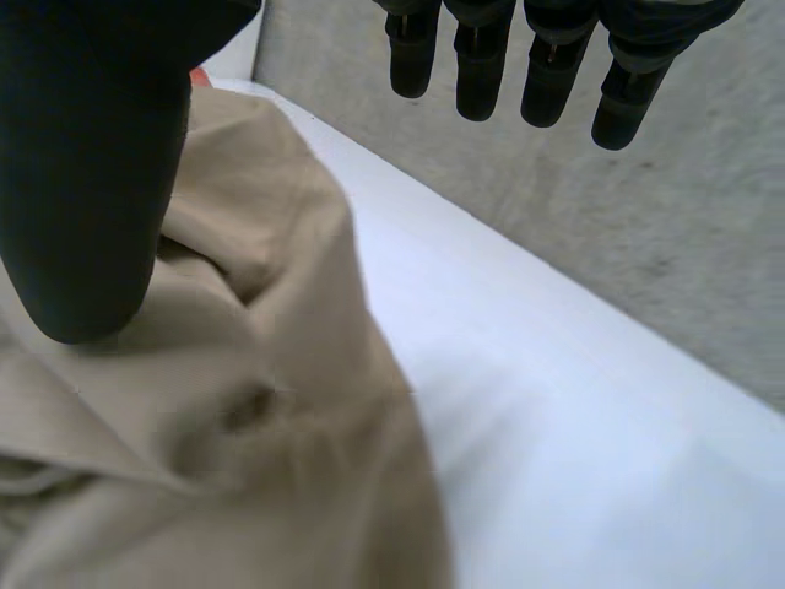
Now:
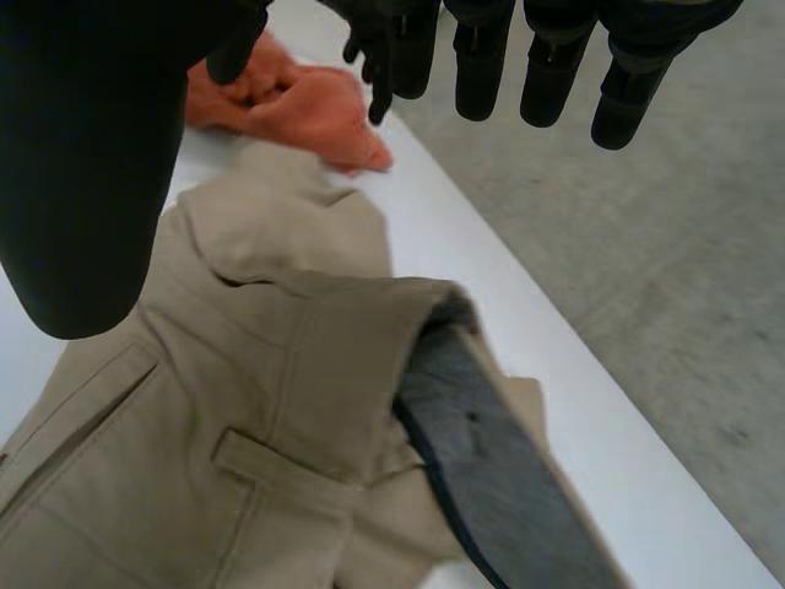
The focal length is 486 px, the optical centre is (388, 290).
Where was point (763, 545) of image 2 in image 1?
[710, 355]
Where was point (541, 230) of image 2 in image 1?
[432, 145]
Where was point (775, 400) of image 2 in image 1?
[678, 220]
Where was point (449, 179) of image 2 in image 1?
[337, 131]
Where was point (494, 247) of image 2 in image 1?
[394, 177]
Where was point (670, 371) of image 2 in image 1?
[584, 231]
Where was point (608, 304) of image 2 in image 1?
[512, 191]
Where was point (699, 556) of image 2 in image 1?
[646, 383]
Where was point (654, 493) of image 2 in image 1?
[594, 344]
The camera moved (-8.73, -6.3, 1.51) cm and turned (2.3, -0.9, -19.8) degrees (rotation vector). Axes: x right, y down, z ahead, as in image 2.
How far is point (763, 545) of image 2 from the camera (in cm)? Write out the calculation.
Same point in image 1: (710, 355)
Lens distortion: small
With the camera's turn undone = (710, 355) rotated by (-2.3, 0.9, 19.8) degrees = (679, 484)
Parallax in x = 679 - 763 = -84 px
Pixels from centre = 679 - 388 = 291 px
Depth = (focal length * move right - pixels from centre * move ahead) / parallax = (486 * (-8.73) - 291 * 1.51) / (-84) = (-4242.78 - 439.41) / (-84) = -4682.19 / (-84) = 55.7 cm
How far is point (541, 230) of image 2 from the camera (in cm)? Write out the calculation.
Same point in image 1: (432, 145)
Lens distortion: small
With the camera's turn undone = (432, 145) rotated by (-2.3, 0.9, 19.8) degrees = (482, 190)
Parallax in x = 482 - 541 = -59 px
Pixels from centre = 482 - 388 = 94 px
Depth = (focal length * move right - pixels from centre * move ahead) / parallax = (486 * (-8.73) - 94 * 1.51) / (-59) = (-4242.78 - 141.94) / (-59) = -4384.72 / (-59) = 74.3 cm
